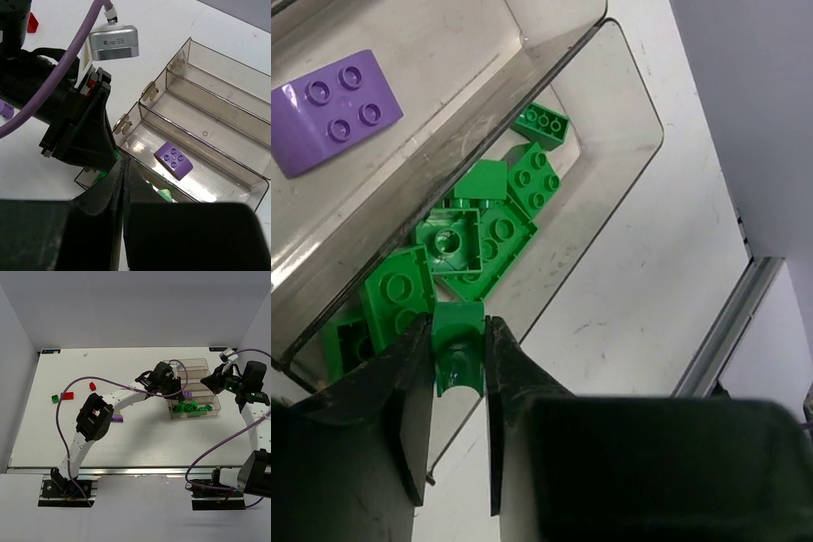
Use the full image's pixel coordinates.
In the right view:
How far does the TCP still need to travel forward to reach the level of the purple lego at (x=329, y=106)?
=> 3.4 inches
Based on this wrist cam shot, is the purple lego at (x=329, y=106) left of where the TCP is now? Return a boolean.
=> true
